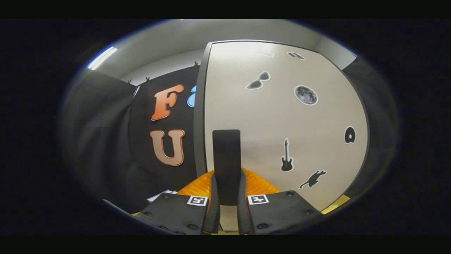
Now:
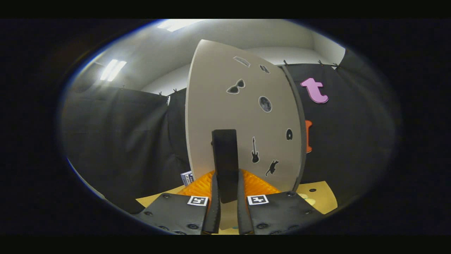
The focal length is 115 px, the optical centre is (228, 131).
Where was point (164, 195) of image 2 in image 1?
on the gripper
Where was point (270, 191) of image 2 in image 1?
on the gripper
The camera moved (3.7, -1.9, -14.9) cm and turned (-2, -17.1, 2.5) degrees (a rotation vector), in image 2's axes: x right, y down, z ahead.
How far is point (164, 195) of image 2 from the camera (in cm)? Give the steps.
Match in image 1: it moves with the camera, so can't triangulate
Depth ≈ 6.2 cm
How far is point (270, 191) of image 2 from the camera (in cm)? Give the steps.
Match in image 1: it moves with the camera, so can't triangulate
Depth ≈ 7.9 cm
